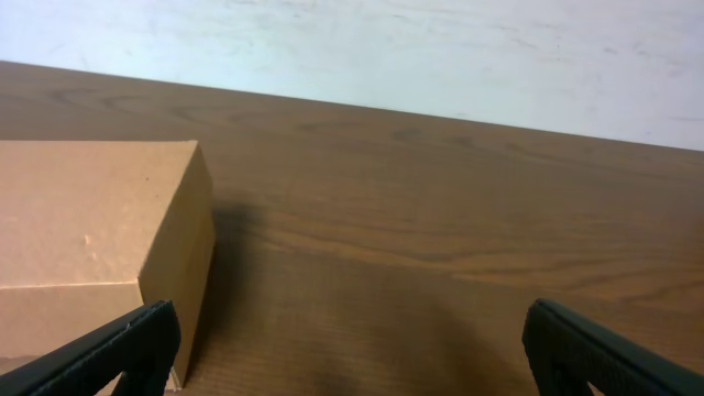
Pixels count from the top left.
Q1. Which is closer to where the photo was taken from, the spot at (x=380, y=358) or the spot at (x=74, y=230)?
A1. spot at (x=74, y=230)

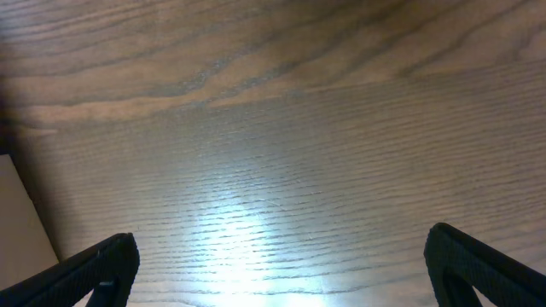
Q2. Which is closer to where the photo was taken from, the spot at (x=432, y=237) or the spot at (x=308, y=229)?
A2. spot at (x=432, y=237)

